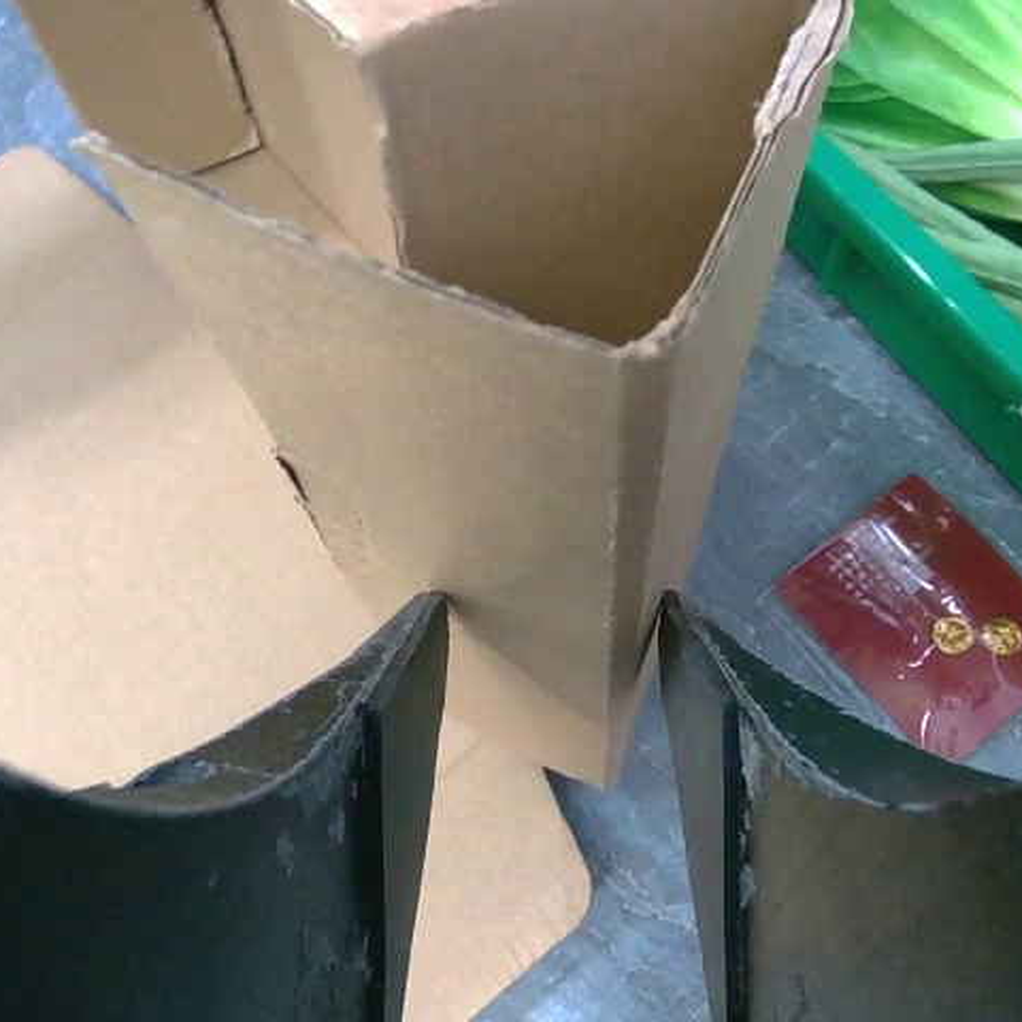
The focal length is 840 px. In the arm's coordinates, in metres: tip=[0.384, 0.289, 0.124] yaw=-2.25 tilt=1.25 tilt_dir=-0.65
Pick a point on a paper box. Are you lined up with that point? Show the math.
Paper box: at (554, 350)
Going straight down, the gripper lands at: (550, 614)
Error right in the image ≈ 0.008 m
Error up in the image ≈ 0.005 m
Image right, in the arm's axes = (cos(yaw), sin(yaw)) = (cos(-2.25), sin(-2.25)) = (-0.628, -0.778)
Image up, in the arm's axes = (-sin(yaw), cos(yaw)) = (0.778, -0.628)
Move = error right · image right + error up · image up = 0.008 · (-0.628, -0.778) + 0.005 · (0.778, -0.628) = (-0.001, -0.009) m
Goal = tip + move = (0.384, 0.289) + (-0.001, -0.009) = (0.383, 0.280) m
Length of the move = √((-0.001)² + (-0.009)²) = 0.009 m
Lined up (within 0.02 m)? 0.009 < 0.02, so yes
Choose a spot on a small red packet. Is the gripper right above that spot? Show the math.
Small red packet: at (922, 612)
Going straight down, the gripper lands at: (550, 614)
Error right in the image ≈ 0.101 m
Error up in the image ≈ 0.023 m
Image right, in the arm's axes = (cos(yaw), sin(yaw)) = (cos(-2.25), sin(-2.25)) = (-0.628, -0.778)
Image up, in the arm's axes = (-sin(yaw), cos(yaw)) = (0.778, -0.628)
Move = error right · image right + error up · image up = 0.101 · (-0.628, -0.778) + 0.023 · (0.778, -0.628) = (-0.046, -0.093) m
Goal = tip + move = (0.384, 0.289) + (-0.046, -0.093) = (0.338, 0.196) m
Length of the move = √((-0.046)² + (-0.093)²) = 0.104 m
Lined up (within 0.02 m)? 0.104 ≥ 0.02, so no
